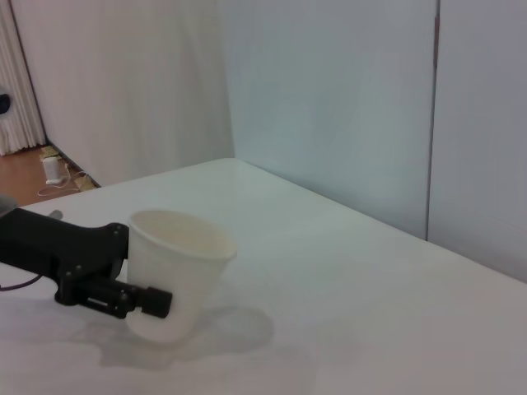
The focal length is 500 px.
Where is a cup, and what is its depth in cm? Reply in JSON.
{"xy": [179, 253], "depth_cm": 32.9}
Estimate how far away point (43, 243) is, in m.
0.34
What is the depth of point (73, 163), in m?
2.51
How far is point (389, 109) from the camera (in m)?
0.53
